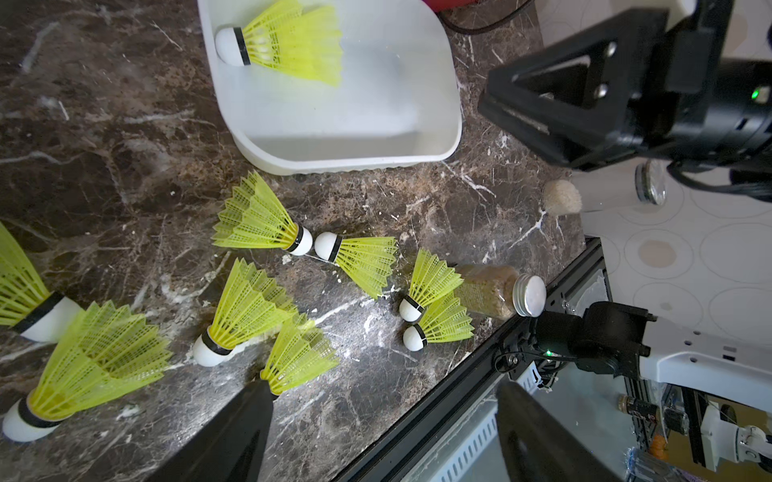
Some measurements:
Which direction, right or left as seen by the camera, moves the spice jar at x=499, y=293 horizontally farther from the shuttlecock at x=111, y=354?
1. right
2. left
1. right
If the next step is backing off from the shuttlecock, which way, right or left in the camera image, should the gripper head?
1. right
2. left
1. right
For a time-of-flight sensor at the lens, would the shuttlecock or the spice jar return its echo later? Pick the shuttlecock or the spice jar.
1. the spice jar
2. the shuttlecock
1. the spice jar
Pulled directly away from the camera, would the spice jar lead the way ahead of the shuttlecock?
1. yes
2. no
1. yes
